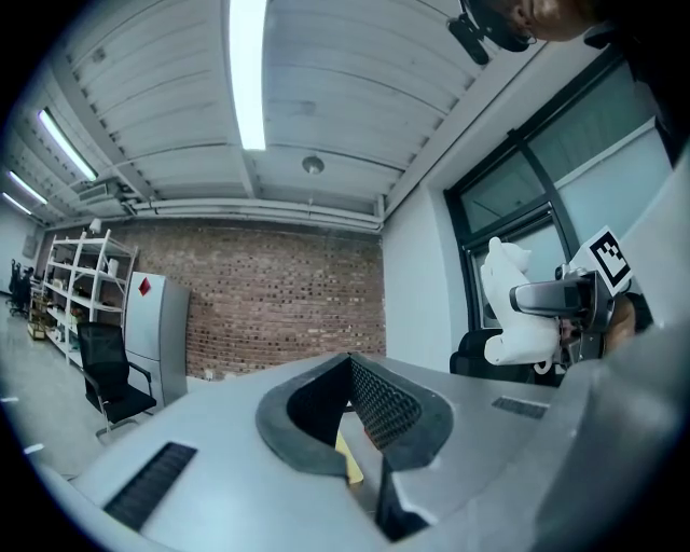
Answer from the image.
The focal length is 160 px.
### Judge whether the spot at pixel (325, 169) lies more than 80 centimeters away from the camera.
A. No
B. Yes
B.

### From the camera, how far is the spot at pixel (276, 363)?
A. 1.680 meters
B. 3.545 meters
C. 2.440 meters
A.

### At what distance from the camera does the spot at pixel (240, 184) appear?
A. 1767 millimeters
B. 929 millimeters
A.

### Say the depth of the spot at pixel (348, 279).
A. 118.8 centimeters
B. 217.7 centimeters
B.

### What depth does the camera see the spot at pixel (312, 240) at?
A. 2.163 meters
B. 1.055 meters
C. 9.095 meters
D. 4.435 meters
A.

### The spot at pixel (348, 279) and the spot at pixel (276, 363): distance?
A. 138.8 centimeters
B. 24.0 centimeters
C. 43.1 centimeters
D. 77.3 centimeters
A.

